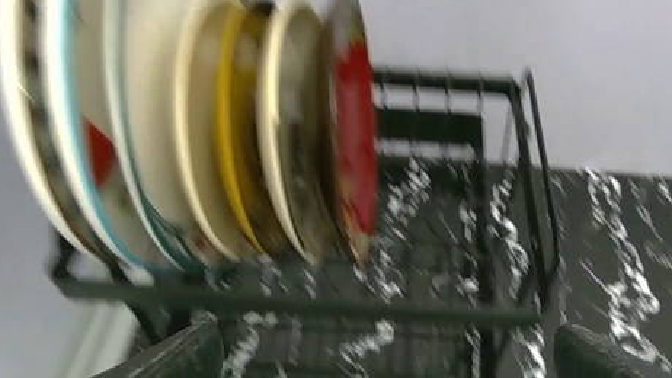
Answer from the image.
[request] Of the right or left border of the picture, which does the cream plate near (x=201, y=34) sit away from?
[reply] right
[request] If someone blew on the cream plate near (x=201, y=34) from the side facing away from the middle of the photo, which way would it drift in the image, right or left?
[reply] right
